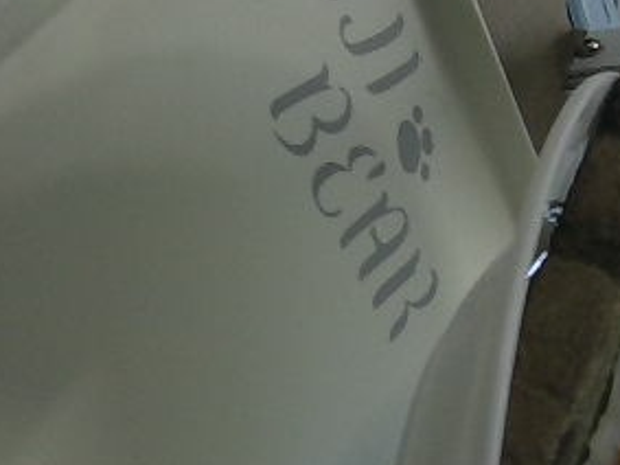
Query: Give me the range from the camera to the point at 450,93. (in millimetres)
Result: Roughly 291 millimetres
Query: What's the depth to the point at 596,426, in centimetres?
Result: Roughly 13.3 centimetres
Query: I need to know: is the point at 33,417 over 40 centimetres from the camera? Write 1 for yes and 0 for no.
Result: 0
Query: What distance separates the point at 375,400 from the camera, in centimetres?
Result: Roughly 25.6 centimetres
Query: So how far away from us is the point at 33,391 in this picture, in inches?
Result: Roughly 6.8 inches
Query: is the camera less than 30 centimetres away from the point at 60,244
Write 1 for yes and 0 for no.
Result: 1
